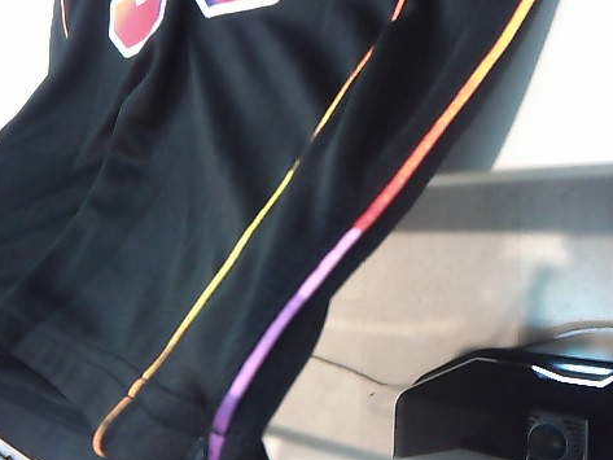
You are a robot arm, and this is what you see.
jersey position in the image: <233, 187>
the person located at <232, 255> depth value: not visible
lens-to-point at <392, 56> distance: 24.3 cm
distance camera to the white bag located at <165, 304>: not in this picture
